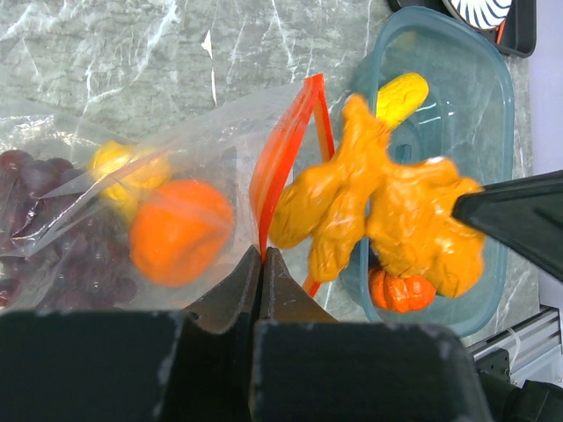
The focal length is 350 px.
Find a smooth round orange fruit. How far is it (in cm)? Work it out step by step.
Pixel: (182, 226)
Opposite edges: (144, 273), (214, 188)
Apparent size = √((214 - 144)² + (273 - 188)²) = 110 px
Actual size ≈ 8.0 cm
Distance = focal length × actual size / apparent size = 350 × 8.0 / 110 = 25.5 cm
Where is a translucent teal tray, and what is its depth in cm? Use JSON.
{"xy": [464, 123], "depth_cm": 52.5}
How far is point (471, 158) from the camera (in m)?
0.535
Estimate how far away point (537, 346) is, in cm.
63.6
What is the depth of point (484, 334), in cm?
56.1
